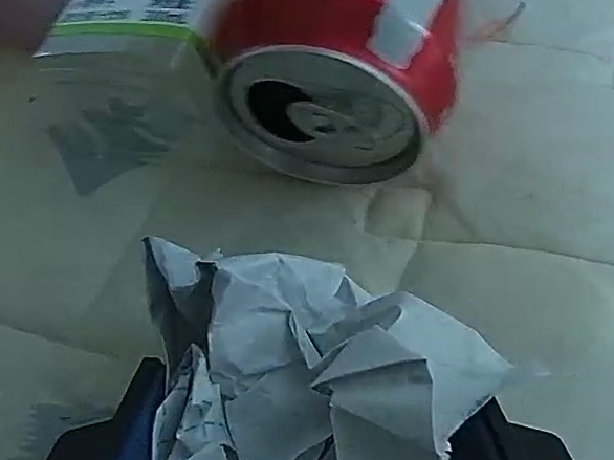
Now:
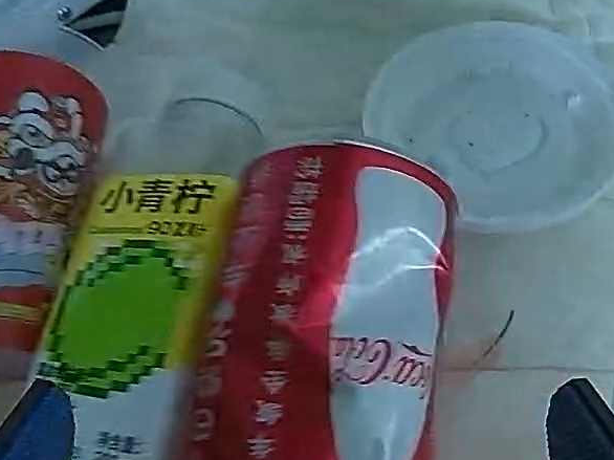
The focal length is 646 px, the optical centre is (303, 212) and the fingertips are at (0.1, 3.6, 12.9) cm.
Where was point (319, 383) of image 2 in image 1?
out of view
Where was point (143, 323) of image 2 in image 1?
out of view
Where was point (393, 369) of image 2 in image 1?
out of view
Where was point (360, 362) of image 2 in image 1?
out of view
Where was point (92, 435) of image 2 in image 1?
[145, 1]
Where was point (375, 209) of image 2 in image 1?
out of view
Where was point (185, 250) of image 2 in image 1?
out of view
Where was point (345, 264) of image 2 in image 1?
out of view
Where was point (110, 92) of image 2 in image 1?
out of view
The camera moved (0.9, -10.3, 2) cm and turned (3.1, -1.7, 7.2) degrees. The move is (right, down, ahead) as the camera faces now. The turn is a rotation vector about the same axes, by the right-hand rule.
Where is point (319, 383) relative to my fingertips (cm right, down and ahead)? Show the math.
In image 1: out of view, so can't triangulate
Depth ≈ 13.5 cm
Right of the camera = (x − centre x) × depth / focal length = (319 − 303) × 13.5 / 646 = 0.3 cm
Down from the camera = (y − centre y) × depth / focal length = (383 − 212) × 13.5 / 646 = 3.6 cm
From the fingertips = (right, down, depth) − fingertips = (0.3, 3.6, 13.5) − (0.1, 3.6, 12.9) = (0.2, 0.0, 0.6) cm
Would the fingertips close on that exact spot? maybe
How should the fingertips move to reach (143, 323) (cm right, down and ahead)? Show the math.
In image 1: out of view, so can't triangulate
Depth ≈ 17.3 cm
Right of the camera ≈ -4.4 cm
Down from the camera ≈ 3.1 cm
From the fingertips = (right, down, depth) − fingertips = (-4.4, 3.1, 17.3) − (0.1, 3.6, 12.9) = (-4.5, -0.5, 4.4) cm
Would the fingertips close on that exact spot? no
